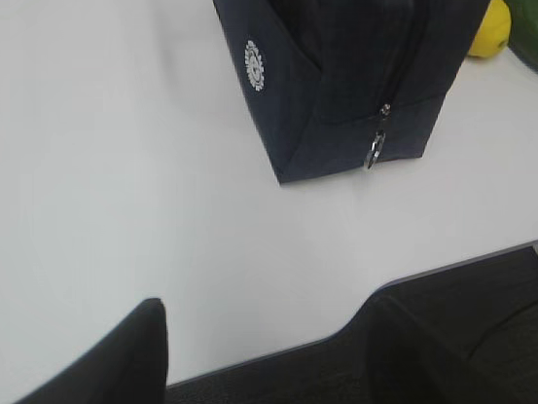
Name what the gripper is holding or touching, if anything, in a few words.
nothing
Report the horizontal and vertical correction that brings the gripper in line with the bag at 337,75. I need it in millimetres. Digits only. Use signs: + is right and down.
(38, -46)
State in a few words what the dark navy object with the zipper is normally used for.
carrying or storing things
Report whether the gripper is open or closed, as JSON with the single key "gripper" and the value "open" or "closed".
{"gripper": "open"}
